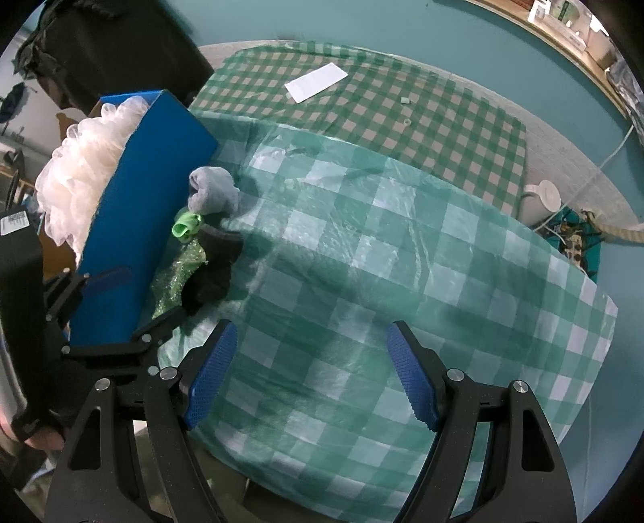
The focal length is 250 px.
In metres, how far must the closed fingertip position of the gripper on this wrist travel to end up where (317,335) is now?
0.094

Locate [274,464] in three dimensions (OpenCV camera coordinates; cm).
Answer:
(-4.1, 22.7, 20.3)

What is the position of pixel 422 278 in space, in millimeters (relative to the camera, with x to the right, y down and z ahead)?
(99, 16, 206)

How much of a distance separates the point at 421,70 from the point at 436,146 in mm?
290

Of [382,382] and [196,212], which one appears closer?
[382,382]

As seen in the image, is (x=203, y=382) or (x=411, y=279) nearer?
(x=203, y=382)

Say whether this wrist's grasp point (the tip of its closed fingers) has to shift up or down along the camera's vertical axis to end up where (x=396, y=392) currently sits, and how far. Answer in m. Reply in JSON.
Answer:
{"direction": "down", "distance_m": 0.085}

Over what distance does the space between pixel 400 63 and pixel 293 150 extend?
66.2cm

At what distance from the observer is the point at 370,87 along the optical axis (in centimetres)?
59.4

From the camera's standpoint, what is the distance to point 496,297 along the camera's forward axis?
0.187 metres

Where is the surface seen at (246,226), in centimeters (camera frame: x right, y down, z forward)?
(-6.7, -3.5, 24.7)

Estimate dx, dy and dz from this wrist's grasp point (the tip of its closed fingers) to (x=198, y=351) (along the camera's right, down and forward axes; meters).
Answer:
(-0.047, 0.000, -0.040)

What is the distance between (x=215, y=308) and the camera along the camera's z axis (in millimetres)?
241

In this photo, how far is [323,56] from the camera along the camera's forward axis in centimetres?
64.3

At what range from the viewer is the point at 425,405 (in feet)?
0.228

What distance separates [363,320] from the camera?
0.211m

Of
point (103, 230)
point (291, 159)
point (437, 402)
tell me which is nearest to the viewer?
point (437, 402)

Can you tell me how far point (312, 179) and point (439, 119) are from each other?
57.5 centimetres

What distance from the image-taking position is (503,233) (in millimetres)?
192

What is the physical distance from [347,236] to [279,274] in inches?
2.87

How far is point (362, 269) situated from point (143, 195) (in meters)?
0.228

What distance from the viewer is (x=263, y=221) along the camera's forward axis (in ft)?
0.799

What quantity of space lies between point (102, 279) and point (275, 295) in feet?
0.541

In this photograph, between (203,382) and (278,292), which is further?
(278,292)

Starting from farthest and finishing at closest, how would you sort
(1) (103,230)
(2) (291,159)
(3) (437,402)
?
(2) (291,159)
(1) (103,230)
(3) (437,402)

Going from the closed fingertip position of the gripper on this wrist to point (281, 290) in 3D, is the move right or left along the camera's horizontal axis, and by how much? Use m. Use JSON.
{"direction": "left", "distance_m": 0.029}

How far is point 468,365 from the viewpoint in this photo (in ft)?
0.603
